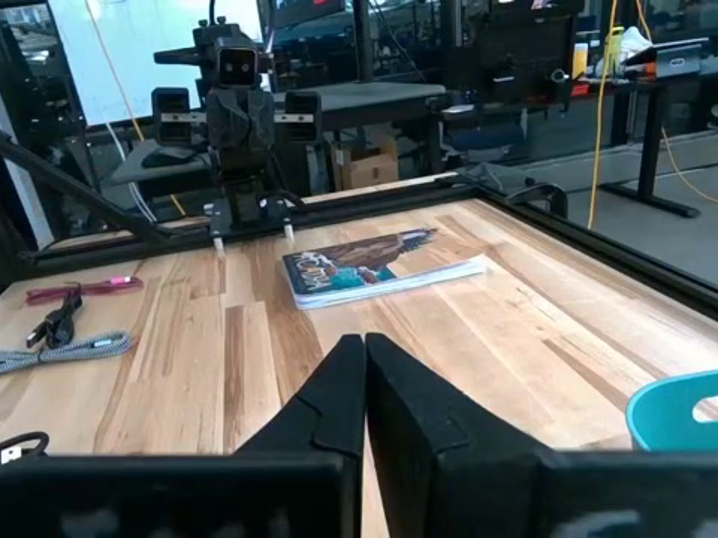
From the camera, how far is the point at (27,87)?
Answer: Its depth is about 3054 millimetres.
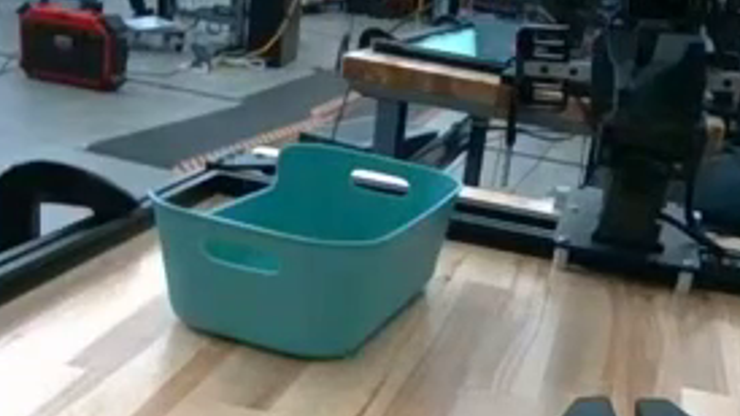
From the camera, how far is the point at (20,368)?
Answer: Its depth is about 493 millimetres.
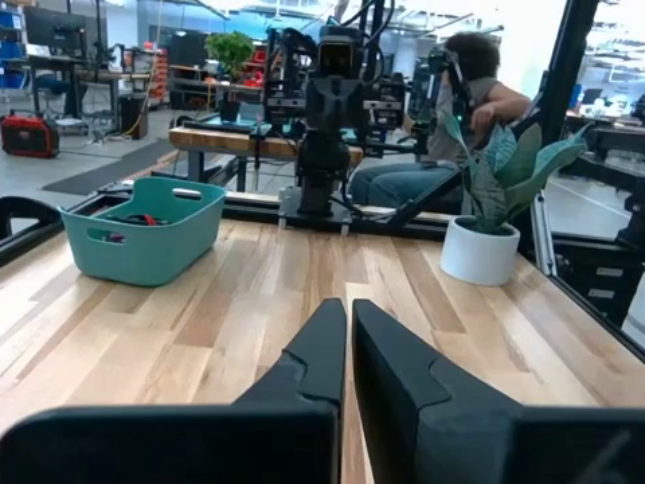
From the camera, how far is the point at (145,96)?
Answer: Its depth is about 5081 millimetres.
